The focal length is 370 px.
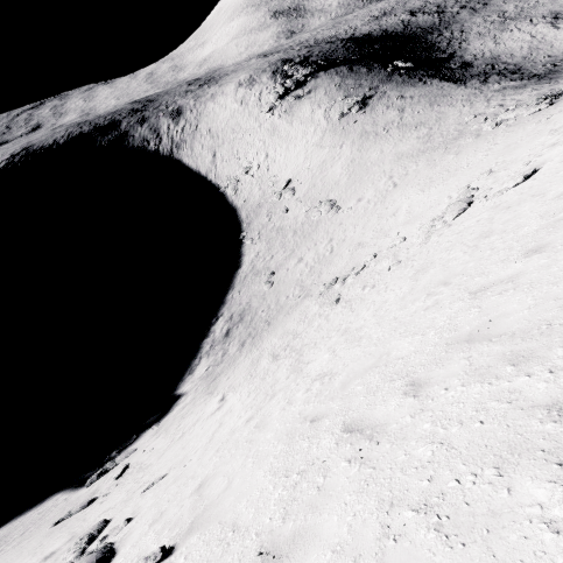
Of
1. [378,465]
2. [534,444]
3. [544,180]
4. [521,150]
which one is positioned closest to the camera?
[534,444]

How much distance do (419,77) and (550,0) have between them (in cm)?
2974

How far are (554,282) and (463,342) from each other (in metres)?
1.50

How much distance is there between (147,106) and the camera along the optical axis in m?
74.7

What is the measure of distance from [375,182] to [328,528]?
35.7 meters

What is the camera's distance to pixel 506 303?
6157mm

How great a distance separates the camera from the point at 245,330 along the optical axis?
28338 millimetres

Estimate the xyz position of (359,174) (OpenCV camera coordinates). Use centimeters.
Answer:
(815, -1133, 3988)

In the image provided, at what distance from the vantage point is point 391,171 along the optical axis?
118ft

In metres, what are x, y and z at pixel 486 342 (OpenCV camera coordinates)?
(2.83, 0.84, 5.34)

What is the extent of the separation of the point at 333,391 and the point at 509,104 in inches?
1361

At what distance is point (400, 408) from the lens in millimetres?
5273

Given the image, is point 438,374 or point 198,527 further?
point 198,527

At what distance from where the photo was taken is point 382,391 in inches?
251

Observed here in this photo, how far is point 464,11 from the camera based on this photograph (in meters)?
70.1

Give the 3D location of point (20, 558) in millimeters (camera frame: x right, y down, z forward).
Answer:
(-8803, 9334, 12087)

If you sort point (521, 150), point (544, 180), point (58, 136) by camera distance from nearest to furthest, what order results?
1. point (544, 180)
2. point (521, 150)
3. point (58, 136)

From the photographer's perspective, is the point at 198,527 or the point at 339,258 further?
the point at 339,258

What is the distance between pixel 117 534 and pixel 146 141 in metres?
65.7

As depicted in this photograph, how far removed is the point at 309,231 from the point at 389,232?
13178mm

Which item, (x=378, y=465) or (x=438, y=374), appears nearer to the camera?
(x=378, y=465)

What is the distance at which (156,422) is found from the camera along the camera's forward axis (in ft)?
68.4

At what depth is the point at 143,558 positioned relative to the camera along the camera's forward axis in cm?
593
